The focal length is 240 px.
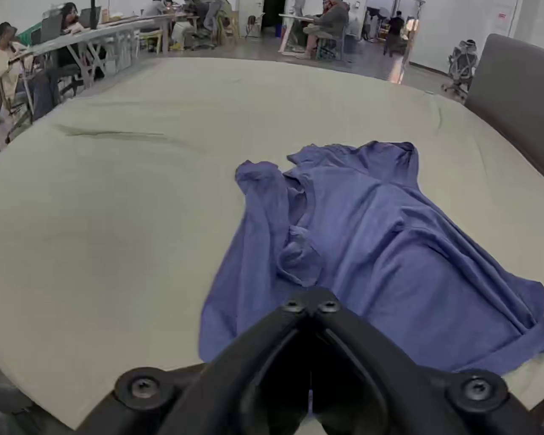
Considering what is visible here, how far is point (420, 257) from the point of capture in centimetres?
30.1

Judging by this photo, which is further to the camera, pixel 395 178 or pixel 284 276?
pixel 395 178

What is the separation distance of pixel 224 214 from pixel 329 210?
159 millimetres

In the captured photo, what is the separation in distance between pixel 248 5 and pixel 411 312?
727.8 centimetres

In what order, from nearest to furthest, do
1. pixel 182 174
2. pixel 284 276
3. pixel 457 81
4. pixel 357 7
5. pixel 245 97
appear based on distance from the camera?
pixel 284 276 → pixel 182 174 → pixel 245 97 → pixel 457 81 → pixel 357 7

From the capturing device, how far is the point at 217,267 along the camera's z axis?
0.966ft

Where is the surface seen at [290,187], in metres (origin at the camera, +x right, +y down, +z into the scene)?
(0.031, -0.050, 0.397)

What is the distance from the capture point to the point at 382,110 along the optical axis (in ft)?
2.34

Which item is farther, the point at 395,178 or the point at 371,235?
the point at 395,178

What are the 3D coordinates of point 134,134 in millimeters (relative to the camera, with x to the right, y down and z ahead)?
(-337, -184, 501)

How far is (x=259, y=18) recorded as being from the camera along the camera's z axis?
193.85 inches

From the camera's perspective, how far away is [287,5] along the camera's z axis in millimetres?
4593

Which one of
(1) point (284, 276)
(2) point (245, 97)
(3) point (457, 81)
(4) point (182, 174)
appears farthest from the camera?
(3) point (457, 81)

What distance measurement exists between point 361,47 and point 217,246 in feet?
21.05

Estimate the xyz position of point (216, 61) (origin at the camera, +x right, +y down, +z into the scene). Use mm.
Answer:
(-318, -794, 1064)

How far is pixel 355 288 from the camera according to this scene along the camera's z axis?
28.2 cm

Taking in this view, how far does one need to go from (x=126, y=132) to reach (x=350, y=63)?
462.8 centimetres

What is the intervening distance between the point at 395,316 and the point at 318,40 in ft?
14.24

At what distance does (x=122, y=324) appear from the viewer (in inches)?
9.07

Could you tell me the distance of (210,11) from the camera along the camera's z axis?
3146 mm

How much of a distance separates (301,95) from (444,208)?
0.59 meters

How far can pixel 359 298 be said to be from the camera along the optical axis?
10.76 inches

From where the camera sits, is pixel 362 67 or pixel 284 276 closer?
pixel 284 276
